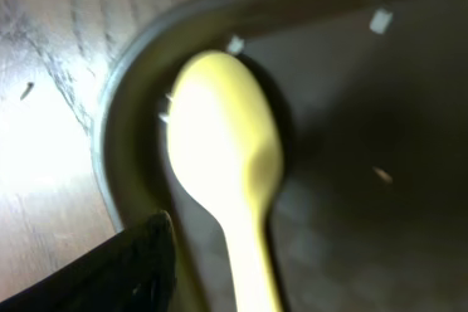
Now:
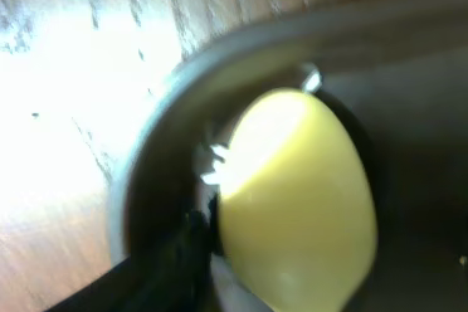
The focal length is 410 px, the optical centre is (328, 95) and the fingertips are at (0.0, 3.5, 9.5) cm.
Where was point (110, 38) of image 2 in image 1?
[84, 26]
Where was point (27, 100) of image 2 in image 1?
[24, 72]
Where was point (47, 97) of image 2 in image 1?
[38, 70]
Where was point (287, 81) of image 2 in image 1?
[216, 45]
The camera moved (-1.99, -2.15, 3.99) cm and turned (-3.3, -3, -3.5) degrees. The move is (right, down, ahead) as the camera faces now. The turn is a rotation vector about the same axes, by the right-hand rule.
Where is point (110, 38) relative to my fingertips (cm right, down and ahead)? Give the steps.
Same point in image 1: (84, 26)
Lens distortion: small
Without the rotation = (84, 26) rotated by (3.3, 3, 3.5) degrees = (115, -10)
Disparity in y = -10 - 38 = -48 px
Pixels from centre = -10 - 95 = -105 px
Depth = (focal length × move down - pixels from centre × move ahead) / disparity = (410 × (-2.15) - (-105) × 3.99) / (-48) = (-881.5 - (-418.95)) / (-48) = -462.55 / (-48) = 9.6 cm
Right of the camera = (x - centre x) × depth / focal length = (110 - 328) × 9.6 / 410 = -5.1 cm
Down from the camera = (y - centre y) × depth / focal length = (38 - 95) × 9.6 / 410 = -1.3 cm
Offset = (right, down, depth) - fingertips = (-5.1, -1.3, 9.6) - (0.0, 3.5, 9.5) = (-5.1, -4.8, 0.1) cm
If I closed now, would that point be between the fingertips? no
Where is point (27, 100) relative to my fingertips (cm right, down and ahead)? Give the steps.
Same point in image 1: (24, 72)
Lens distortion: small
Without the rotation = (24, 72) rotated by (3.3, 3, 3.5) degrees = (57, 32)
Disparity in y = 32 - 100 = -68 px
Pixels from centre = 32 - 95 = -63 px
Depth = (focal length × move down - pixels from centre × move ahead) / disparity = (410 × (-2.15) - (-63) × 3.99) / (-68) = (-881.5 - (-251.37)) / (-68) = -630.13 / (-68) = 9.3 cm
Right of the camera = (x - centre x) × depth / focal length = (27 - 328) × 9.3 / 410 = -6.8 cm
Down from the camera = (y - centre y) × depth / focal length = (100 - 95) × 9.3 / 410 = 0.1 cm
Offset = (right, down, depth) - fingertips = (-6.8, 0.1, 9.3) - (0.0, 3.5, 9.5) = (-6.8, -3.4, -0.2) cm
If I closed now, would that point be between the fingertips? no
